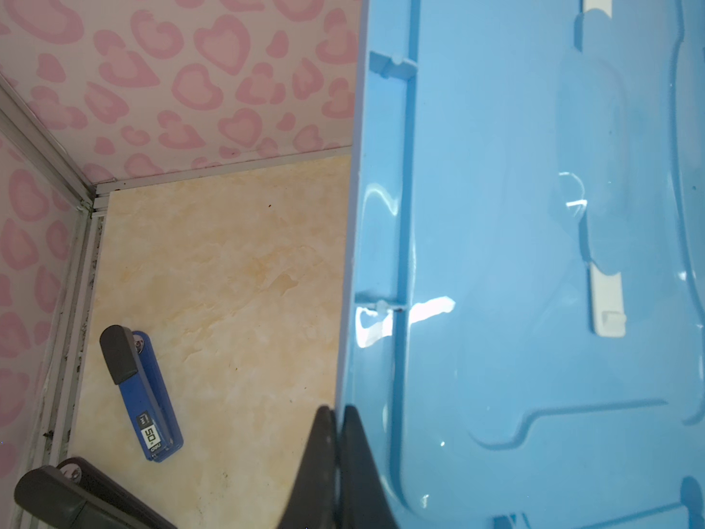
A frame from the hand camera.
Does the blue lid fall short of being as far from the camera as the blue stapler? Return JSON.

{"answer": "yes"}

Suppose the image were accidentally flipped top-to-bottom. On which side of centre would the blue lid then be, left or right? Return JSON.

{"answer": "right"}

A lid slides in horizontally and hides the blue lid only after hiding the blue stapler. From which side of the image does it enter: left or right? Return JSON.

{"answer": "left"}

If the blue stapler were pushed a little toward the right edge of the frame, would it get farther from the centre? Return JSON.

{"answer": "no"}

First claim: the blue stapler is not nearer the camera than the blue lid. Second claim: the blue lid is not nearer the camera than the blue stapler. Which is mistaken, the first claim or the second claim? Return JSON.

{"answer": "the second claim"}

